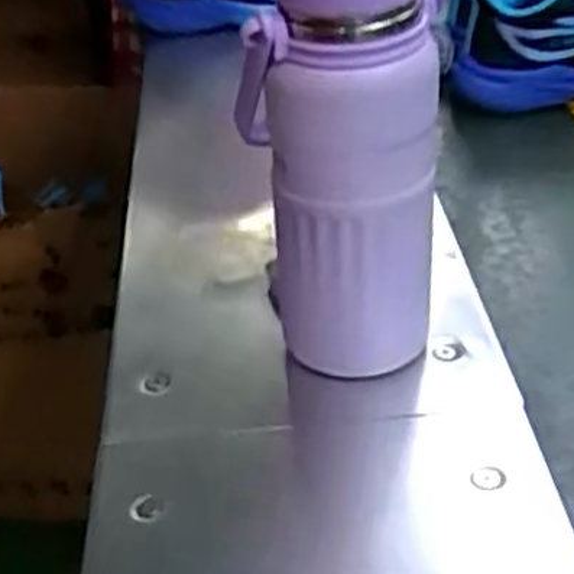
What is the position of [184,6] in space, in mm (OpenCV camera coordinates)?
(-114, -311, 1123)

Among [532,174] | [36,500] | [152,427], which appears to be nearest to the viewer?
[152,427]

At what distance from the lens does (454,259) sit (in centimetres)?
68.9

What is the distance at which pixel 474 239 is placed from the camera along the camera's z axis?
0.743m

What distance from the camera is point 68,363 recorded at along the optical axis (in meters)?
1.278

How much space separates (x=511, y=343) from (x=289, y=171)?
21.7 cm

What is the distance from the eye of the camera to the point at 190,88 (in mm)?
1008

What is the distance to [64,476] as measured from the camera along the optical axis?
1.382 m

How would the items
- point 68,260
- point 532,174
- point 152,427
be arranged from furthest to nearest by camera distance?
point 68,260
point 532,174
point 152,427

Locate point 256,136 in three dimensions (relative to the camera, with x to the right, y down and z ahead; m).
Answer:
(-0.018, -0.087, 0.585)

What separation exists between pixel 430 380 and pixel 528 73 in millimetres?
426

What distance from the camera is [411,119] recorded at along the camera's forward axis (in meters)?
0.516

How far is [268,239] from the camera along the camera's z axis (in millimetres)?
738

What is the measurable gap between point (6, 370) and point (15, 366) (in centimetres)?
1.7

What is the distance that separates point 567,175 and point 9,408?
0.834 meters

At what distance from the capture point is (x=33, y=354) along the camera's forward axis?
1.286 metres

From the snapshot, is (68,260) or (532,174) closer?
(532,174)

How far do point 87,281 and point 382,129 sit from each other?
0.742 meters

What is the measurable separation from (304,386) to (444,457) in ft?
0.329

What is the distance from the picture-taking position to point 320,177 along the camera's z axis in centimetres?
50.9

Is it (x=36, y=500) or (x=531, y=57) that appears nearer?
(x=531, y=57)

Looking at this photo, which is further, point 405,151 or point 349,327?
point 349,327

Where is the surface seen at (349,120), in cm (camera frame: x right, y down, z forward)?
(3.1, -8.3, 51.4)
